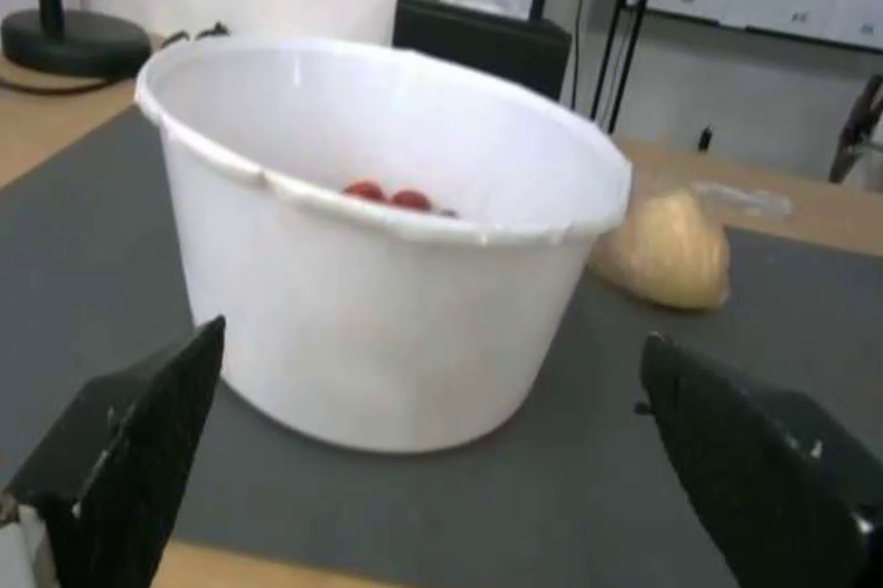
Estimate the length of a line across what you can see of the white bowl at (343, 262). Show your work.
True size: about 22.0 cm
Opposite edges: (291, 426), (411, 53)
Apparent size = sqrt((411 - 291)^2 + (426 - 53)^2) = 392 px
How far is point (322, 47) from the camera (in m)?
0.350
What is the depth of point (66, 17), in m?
0.608
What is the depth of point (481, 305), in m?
0.199
